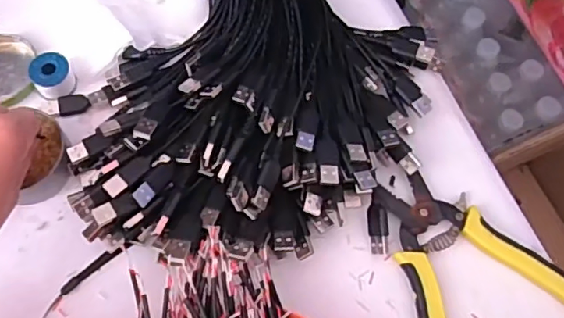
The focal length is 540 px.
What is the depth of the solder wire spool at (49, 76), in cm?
42.0
